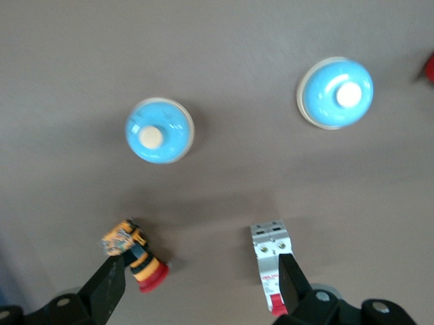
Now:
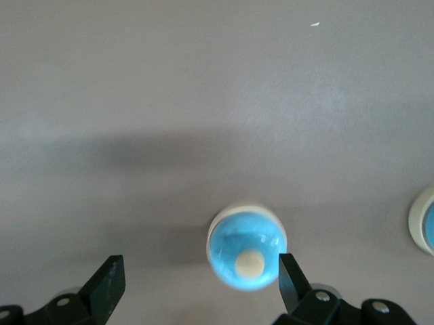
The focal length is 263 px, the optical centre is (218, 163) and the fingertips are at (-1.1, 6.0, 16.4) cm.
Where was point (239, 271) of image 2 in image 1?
[144, 143]
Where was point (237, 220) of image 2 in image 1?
[142, 106]
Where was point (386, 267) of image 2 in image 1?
[283, 141]
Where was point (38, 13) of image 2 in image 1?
out of view
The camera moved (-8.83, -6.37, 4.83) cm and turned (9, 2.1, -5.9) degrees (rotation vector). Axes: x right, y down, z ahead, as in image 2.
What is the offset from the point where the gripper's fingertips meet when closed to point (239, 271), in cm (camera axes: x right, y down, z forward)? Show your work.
Match in image 1: (144, 143)
Lens distortion: small
Without the rotation = (144, 143) rotated by (-9, -2.1, 5.9) degrees = (134, 176)
Disparity in x = 134 - 239 = -105 px
Pixels from centre = 134 - 218 = -84 px
Depth = (focal length * move right - pixels from centre * move ahead) / disparity = (263 * (-8.83) - (-84) * 4.83) / (-105) = (-2322.29 - (-405.72)) / (-105) = -1916.57 / (-105) = 18.3 cm
Right of the camera = (x - centre x) * depth / focal length = (239 - 218) * 18.3 / 263 = 1.5 cm
Down from the camera = (y - centre y) * depth / focal length = (271 - 163) * 18.3 / 263 = 7.5 cm
From the fingertips = (right, down, depth) - fingertips = (1.5, 7.5, 18.3) - (-1.1, 6.0, 16.4) = (2.6, 1.5, 1.9) cm
Between the fingers? no
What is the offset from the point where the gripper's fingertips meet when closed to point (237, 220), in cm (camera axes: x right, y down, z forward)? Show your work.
Match in image 1: (142, 106)
Lens distortion: small
Without the rotation = (142, 106) rotated by (-9, -2.1, 5.9) degrees = (137, 140)
Disparity in x = 137 - 237 = -100 px
Pixels from centre = 137 - 218 = -81 px
Depth = (focal length * move right - pixels from centre * move ahead) / disparity = (263 * (-8.83) - (-81) * 4.83) / (-100) = (-2322.29 - (-391.23)) / (-100) = -1931.06 / (-100) = 19.3 cm
Right of the camera = (x - centre x) * depth / focal length = (237 - 218) * 19.3 / 263 = 1.4 cm
Down from the camera = (y - centre y) * depth / focal length = (220 - 163) * 19.3 / 263 = 4.2 cm
From the fingertips = (right, down, depth) - fingertips = (1.4, 4.2, 19.3) - (-1.1, 6.0, 16.4) = (2.5, -1.8, 2.9) cm
Between the fingers? no
